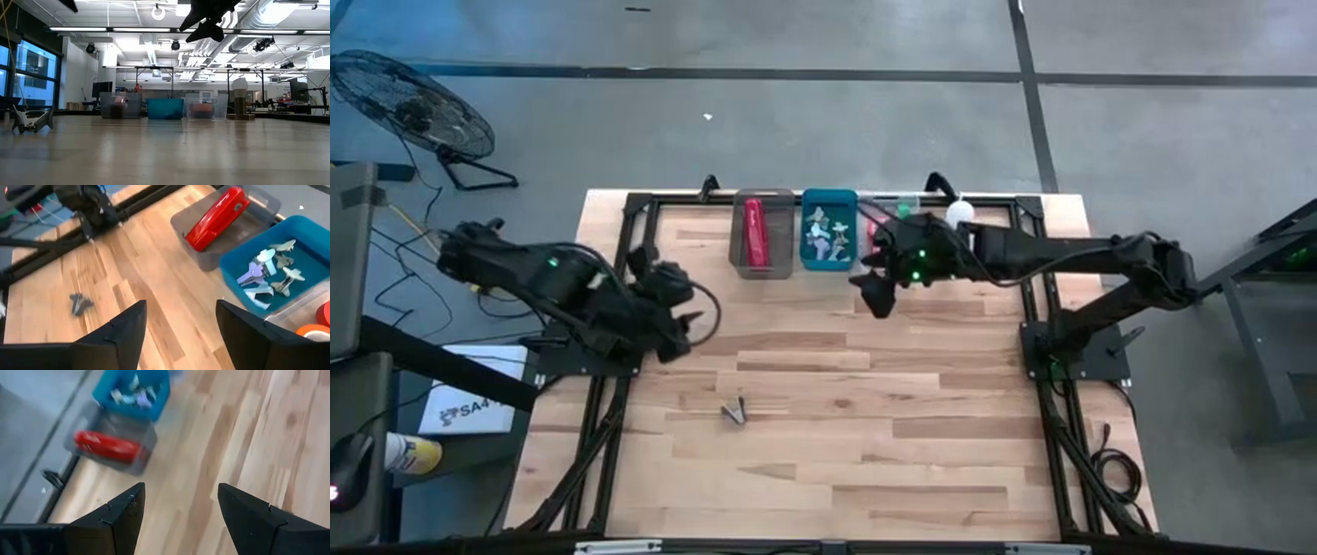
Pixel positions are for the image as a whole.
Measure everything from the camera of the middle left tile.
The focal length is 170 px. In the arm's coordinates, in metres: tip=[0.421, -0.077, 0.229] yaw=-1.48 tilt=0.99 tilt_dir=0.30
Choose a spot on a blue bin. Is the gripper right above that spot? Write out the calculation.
Blue bin: pixel (309, 228)
Where the gripper would land: (214, 357)
Gap right in the picture ≈ 0.210 m
Gap up in the picture ≈ 0.202 m
Picture right, in the arm's axes = (cos(yaw), sin(yaw)) = (cos(-1.48), sin(-1.48)) = (0.091, -0.996)
Picture up, in the arm's axes = (-sin(yaw), cos(yaw)) = (0.996, 0.091)
Move = gap right * picture right + gap up * picture up = 0.210 * (0.091, -0.996) + 0.202 * (0.996, 0.091) = (0.220, -0.191) m
Target = tip + move = (0.421, -0.077) + (0.220, -0.191) = (0.641, -0.268) m
Length of the move = sqrt(0.220^2 + (-0.191)^2) = 0.291 m
Lined up (within 0.02 m)? 0.291 >= 0.02, so no
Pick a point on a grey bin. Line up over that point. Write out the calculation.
Grey bin: pixel (260, 198)
Where the gripper would land: (214, 357)
Gap right in the picture ≈ 0.152 m
Gap up in the picture ≈ 0.299 m
Picture right, in the arm's axes = (cos(yaw), sin(yaw)) = (cos(-1.48), sin(-1.48)) = (0.091, -0.996)
Picture up, in the arm's axes = (-sin(yaw), cos(yaw)) = (0.996, 0.091)
Move = gap right * picture right + gap up * picture up = 0.152 * (0.091, -0.996) + 0.299 * (0.996, 0.091) = (0.312, -0.124) m
Target = tip + move = (0.421, -0.077) + (0.312, -0.124) = (0.733, -0.201) m
Length of the move = sqrt(0.312^2 + (-0.124)^2) = 0.336 m
Lined up before moving (within 0.02 m)? 0.336 >= 0.02, so no
